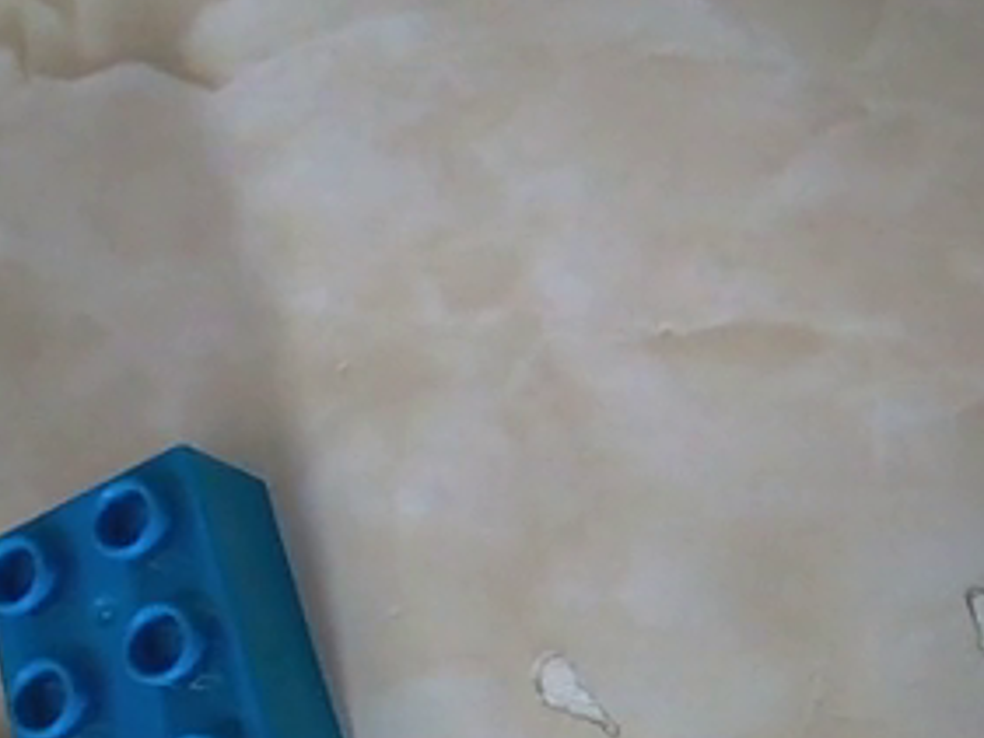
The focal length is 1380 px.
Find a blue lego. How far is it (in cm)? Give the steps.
Position in the image: (173, 718)
Endpoints: (13, 726), (310, 633)
Apparent size = √((310 - 13)² + (726 - 633)²) = 311 px
Real size ≈ 3.5 cm
Depth = focal length · real size / apparent size = 1380 · 3.5 / 311 = 15.5 cm
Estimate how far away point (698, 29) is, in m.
0.181
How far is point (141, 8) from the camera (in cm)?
20.8
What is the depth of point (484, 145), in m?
0.186
